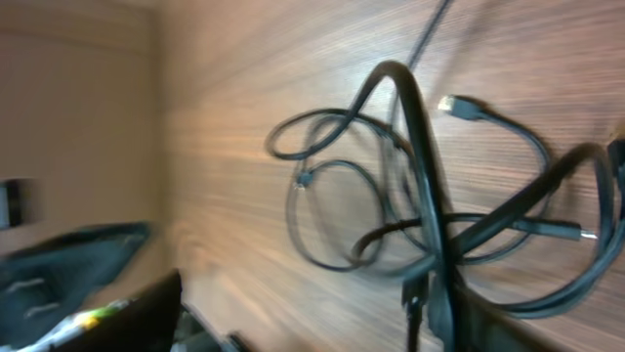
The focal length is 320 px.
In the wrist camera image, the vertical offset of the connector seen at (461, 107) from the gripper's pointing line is 2.0 centimetres up.
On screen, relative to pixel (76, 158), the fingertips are lower.
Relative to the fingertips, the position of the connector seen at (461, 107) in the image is higher.
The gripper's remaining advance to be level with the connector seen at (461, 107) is 16.4 centimetres.
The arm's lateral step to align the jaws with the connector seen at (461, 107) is 11.2 centimetres right.
